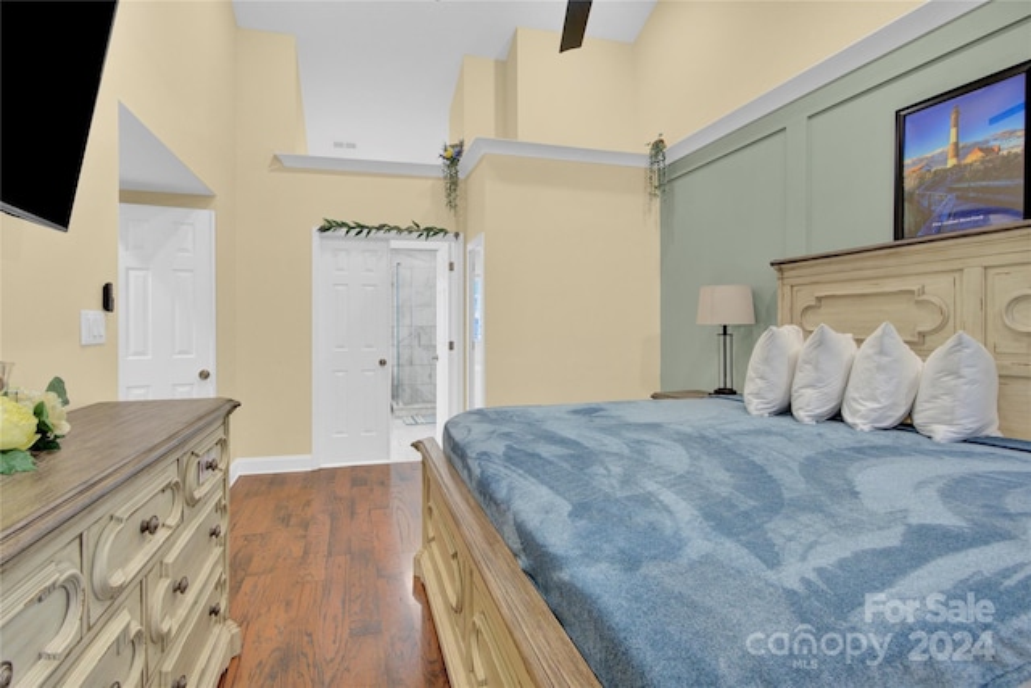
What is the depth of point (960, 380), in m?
1.765
